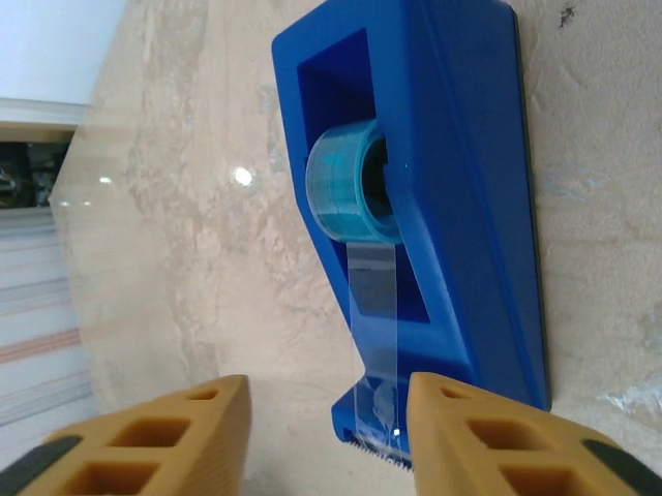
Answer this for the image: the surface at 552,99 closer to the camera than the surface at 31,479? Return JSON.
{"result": false}

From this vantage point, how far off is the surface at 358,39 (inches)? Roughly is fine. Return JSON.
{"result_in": 5}

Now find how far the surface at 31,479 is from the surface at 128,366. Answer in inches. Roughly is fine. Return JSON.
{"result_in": 23}

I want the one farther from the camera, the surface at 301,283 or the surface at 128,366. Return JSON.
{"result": "surface at 128,366"}

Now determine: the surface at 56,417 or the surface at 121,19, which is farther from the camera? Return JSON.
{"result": "surface at 56,417"}

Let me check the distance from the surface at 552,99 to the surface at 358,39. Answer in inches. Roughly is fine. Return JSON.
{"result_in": 3}

